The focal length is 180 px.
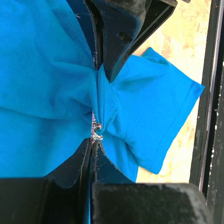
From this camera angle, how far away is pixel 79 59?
20.0 cm

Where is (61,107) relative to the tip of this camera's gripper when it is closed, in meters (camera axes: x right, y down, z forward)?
(-0.040, -0.030, 0.053)

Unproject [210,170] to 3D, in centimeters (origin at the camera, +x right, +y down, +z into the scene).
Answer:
(17.2, 10.3, 32.6)

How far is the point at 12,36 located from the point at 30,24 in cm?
2.4

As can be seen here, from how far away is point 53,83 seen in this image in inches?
8.17

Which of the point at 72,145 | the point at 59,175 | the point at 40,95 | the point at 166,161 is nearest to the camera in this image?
the point at 59,175

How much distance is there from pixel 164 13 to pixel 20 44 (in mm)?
159

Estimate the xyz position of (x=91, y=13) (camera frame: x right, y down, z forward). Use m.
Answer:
(-0.011, -0.051, 0.093)

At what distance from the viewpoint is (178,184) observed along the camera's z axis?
0.03 m

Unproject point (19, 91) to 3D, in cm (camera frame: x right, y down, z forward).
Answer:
(-10.4, -2.3, 20.0)

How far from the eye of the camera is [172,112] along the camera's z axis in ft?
0.95

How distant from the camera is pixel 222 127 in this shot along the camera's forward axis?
1.092ft

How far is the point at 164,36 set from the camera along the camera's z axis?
0.934ft

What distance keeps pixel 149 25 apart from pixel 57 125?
0.15m

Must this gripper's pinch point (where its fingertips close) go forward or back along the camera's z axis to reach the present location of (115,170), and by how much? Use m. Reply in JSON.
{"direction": "back", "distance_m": 0.062}

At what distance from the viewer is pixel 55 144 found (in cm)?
22.0

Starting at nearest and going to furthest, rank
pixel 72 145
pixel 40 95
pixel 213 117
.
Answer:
pixel 40 95 < pixel 72 145 < pixel 213 117

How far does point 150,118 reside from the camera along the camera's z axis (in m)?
0.28

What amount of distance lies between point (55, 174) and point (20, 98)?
150mm

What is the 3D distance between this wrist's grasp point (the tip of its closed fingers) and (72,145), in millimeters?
90

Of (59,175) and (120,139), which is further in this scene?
(120,139)

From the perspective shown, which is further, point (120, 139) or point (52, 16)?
point (120, 139)

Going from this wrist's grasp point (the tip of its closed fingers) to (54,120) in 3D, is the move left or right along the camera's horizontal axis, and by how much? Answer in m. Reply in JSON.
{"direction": "left", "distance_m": 0.054}

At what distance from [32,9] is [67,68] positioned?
0.286 feet

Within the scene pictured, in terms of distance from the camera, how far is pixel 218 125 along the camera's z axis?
0.33 m

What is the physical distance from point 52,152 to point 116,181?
16.7 centimetres

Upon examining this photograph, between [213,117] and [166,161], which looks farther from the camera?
[213,117]
